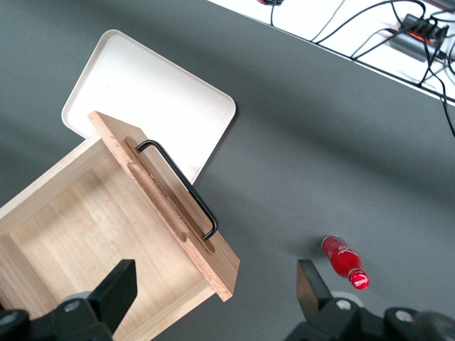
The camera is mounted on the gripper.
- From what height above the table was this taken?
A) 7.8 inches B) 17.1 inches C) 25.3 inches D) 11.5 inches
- C
